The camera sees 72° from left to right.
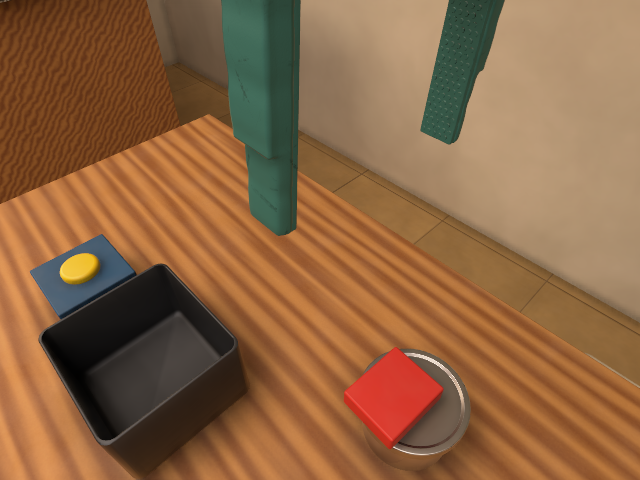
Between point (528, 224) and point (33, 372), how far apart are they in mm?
1553

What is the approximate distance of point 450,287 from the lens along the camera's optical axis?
0.496 metres

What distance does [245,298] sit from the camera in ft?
1.606

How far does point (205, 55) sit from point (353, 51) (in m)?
1.253

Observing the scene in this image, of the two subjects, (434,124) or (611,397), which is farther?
(611,397)

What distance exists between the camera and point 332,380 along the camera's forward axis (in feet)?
1.376

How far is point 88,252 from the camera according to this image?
0.474 metres

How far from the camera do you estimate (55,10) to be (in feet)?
3.888

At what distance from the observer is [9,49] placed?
1158 millimetres

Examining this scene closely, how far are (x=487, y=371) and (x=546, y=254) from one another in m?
1.336

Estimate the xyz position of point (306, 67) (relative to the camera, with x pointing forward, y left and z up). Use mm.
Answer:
(2023, 62, 798)

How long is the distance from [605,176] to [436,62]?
129.6 cm

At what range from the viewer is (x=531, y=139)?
1404 millimetres

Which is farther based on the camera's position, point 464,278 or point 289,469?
point 464,278

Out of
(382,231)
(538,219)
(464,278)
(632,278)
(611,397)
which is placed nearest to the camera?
(611,397)

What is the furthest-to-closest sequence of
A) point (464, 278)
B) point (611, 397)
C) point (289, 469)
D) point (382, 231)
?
point (382, 231) → point (464, 278) → point (611, 397) → point (289, 469)

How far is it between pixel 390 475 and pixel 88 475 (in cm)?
25.0

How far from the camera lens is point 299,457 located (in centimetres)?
37.1

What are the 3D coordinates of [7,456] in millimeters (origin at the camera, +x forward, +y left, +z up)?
(375, 268, -186)

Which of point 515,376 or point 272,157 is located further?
point 515,376

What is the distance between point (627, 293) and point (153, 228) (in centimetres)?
150.8

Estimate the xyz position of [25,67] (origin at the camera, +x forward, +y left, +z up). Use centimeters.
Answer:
(120.4, 81.0, 47.4)

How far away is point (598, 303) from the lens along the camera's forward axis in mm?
1510
